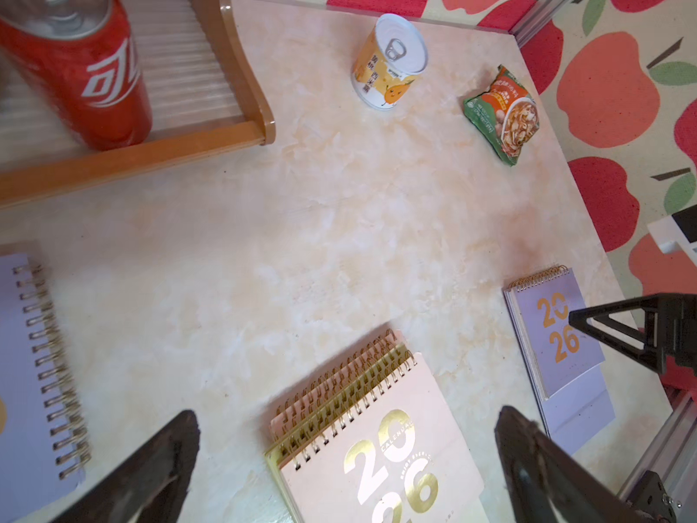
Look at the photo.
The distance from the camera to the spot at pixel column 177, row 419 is 8.7cm.
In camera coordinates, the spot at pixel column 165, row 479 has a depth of 8.0cm.
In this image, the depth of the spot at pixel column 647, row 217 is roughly 53.8cm.
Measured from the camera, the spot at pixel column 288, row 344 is 26.8cm away.
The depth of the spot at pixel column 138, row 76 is 19.2cm.
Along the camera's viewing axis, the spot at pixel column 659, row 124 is 49.7cm out.
